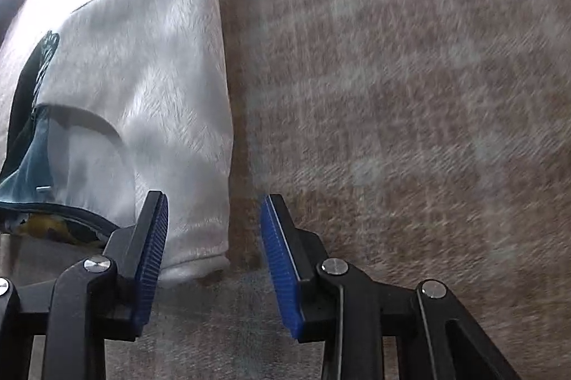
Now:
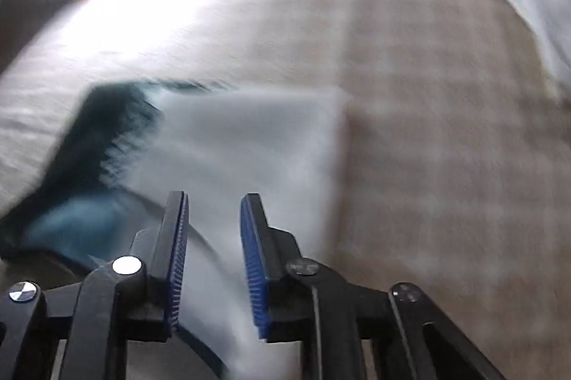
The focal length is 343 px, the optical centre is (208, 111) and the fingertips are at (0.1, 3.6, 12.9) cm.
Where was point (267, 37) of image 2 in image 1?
out of view
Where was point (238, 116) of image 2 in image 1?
[121, 3]
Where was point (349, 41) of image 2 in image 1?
out of view
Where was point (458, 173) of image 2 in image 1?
out of view
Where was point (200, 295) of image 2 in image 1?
[110, 188]
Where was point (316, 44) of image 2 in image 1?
out of view
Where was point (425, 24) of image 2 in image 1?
out of view
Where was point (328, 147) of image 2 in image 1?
out of view
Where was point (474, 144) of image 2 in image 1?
out of view
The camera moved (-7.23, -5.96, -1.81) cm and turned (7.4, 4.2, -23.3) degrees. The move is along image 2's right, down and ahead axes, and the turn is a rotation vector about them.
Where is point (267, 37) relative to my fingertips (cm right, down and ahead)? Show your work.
Same point in image 1: out of view, so can't triangulate
Estimated depth ≈ 32.0 cm
Right of the camera ≈ 5.6 cm
Down from the camera ≈ -7.2 cm
Offset = (right, down, depth) − fingertips = (5.6, -7.2, 32.0) − (0.1, 3.6, 12.9) = (5.5, -10.8, 19.1) cm
Would closing now pinch that exact spot? no
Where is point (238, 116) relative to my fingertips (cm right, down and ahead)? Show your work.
Same point in image 1: (121, 3)
Lens distortion: small
Corrected for the turn = (121, 3) rotated by (-7.4, -4.2, 23.3) degrees = (139, 18)
Shift in x = 139 − 238 = -99 px
Pixels from centre = 139 − 208 = -69 px
Depth = (focal length × move right − pixels from centre × move ahead) ÷ shift = (343 × (-7.23) − (-69) × (-1.81)) ÷ (-99) = (-2479.89 − 124.89) ÷ (-99) = -2604.78 ÷ (-99) = 26.3 cm
Right of the camera = (x − centre x) × depth ÷ focal length = (238 − 208) × 26.3 ÷ 343 = 2.3 cm
Down from the camera = (y − centre y) × depth ÷ focal length = (116 − 111) × 26.3 ÷ 343 = 0.4 cm
Offset = (right, down, depth) − fingertips = (2.3, 0.4, 26.3) − (0.1, 3.6, 12.9) = (2.2, -3.2, 13.4) cm
Would closing now pinch that exact spot? no
